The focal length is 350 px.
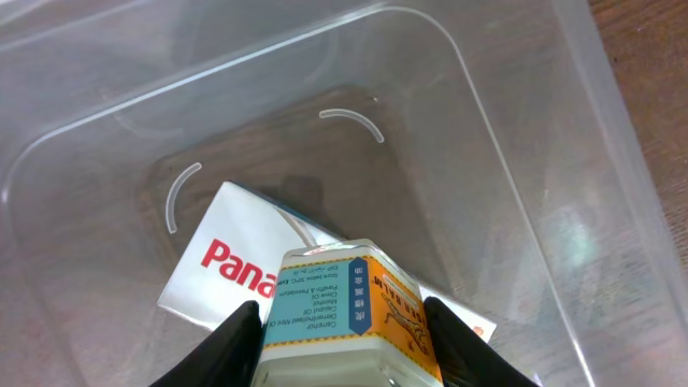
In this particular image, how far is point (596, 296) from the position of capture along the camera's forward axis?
7.15 inches

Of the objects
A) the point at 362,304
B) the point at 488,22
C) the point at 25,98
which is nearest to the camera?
the point at 362,304

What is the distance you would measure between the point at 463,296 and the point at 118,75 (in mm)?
184

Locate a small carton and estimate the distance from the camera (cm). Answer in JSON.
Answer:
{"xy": [231, 258], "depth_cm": 12.6}

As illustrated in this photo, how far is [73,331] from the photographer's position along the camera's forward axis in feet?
0.476

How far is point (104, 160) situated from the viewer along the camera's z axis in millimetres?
145

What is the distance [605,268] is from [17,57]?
0.289 meters

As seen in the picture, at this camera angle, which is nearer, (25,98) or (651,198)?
(25,98)

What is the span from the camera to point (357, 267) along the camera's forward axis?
0.263ft

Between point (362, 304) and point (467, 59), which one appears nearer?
point (362, 304)

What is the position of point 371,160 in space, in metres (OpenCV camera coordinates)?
(0.013, -0.016, 0.162)

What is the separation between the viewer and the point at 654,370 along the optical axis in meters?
0.188

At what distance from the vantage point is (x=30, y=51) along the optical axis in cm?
14.0

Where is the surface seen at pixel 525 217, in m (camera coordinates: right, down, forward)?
(0.091, 0.012, 0.174)

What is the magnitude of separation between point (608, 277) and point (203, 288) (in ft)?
0.653

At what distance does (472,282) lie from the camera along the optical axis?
171 mm

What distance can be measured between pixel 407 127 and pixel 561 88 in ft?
0.276

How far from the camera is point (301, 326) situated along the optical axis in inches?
2.67
